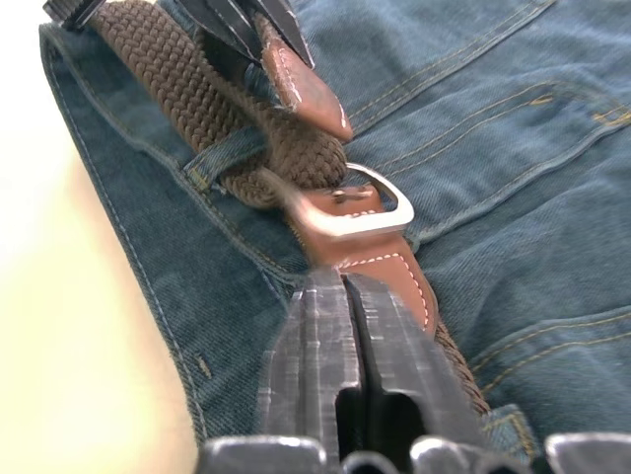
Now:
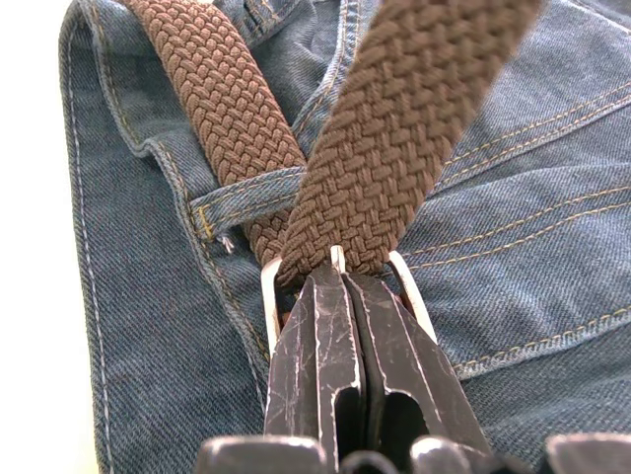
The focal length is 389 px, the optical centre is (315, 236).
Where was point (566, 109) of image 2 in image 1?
[465, 44]
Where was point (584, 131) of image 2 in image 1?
[481, 59]
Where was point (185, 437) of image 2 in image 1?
[220, 313]
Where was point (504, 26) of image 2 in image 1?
out of view
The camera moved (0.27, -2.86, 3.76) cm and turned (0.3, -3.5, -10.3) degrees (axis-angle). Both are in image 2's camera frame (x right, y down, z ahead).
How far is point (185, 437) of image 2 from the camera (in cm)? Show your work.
Same point in image 1: (220, 313)
Lens distortion: small
Without the rotation = (220, 313) rotated by (-0.3, 3.5, 10.3) degrees = (232, 298)
Parallax in y = 298 − 437 = -139 px
Pixels from centre = 298 − 236 = 62 px
Depth = (focal length × move down − pixels from centre × move ahead) / parallax = (389 × (-2.86) − 62 × 3.76) / (-139) = (-1112.54 − 233.12) / (-139) = -1345.66 / (-139) = 9.7 cm
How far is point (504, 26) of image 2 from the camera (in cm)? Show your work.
Same point in image 1: out of view, so can't triangulate
Estimated depth ≈ 6.7 cm
